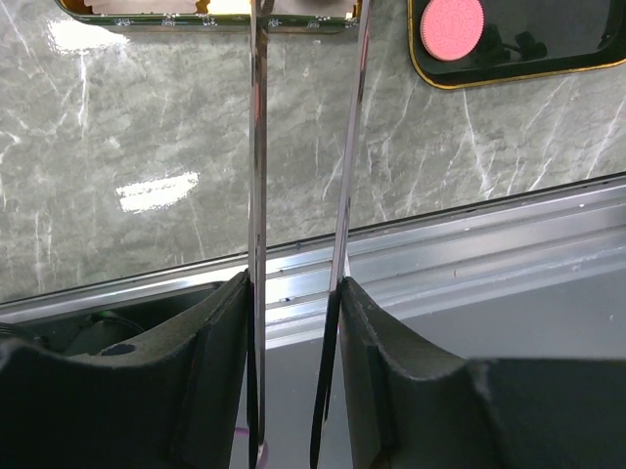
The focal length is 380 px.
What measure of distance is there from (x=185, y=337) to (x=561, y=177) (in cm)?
35.5

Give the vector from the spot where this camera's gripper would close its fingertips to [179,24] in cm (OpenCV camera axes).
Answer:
(-7.0, -13.9, 6.8)

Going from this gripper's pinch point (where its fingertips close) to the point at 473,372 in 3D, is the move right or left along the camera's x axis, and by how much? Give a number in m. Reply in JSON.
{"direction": "right", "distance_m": 0.021}

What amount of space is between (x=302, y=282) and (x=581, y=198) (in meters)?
0.260

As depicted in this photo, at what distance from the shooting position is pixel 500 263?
0.353 meters

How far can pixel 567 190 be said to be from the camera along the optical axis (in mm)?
335

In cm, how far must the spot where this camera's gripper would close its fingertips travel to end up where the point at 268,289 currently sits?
18.7

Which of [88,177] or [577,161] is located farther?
[577,161]

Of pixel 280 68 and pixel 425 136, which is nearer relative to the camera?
pixel 280 68

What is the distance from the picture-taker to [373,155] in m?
0.301

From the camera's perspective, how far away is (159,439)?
6.4cm

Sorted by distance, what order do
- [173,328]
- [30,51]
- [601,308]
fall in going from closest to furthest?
[173,328] → [30,51] → [601,308]

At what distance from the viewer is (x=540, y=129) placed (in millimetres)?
310

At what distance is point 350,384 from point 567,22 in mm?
319

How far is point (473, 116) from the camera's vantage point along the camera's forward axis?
0.982ft

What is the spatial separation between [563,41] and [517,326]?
257 mm

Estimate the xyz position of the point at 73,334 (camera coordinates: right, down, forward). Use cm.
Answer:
(-19.0, 7.8, 30.3)

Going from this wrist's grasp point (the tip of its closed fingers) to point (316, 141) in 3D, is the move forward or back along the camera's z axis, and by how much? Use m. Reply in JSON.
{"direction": "forward", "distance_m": 0.141}

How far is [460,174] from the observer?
31.6 cm

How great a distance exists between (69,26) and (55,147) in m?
0.080

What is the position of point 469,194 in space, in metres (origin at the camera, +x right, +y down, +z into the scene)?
(0.135, -0.036, 0.324)

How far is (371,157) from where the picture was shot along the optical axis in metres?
0.301

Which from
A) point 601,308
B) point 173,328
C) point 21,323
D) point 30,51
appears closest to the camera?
point 173,328

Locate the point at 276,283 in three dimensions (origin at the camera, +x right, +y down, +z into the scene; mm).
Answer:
(-30, 40, 330)

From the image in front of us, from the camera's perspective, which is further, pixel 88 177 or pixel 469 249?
pixel 469 249

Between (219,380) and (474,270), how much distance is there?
1.012ft

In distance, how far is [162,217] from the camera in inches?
11.70
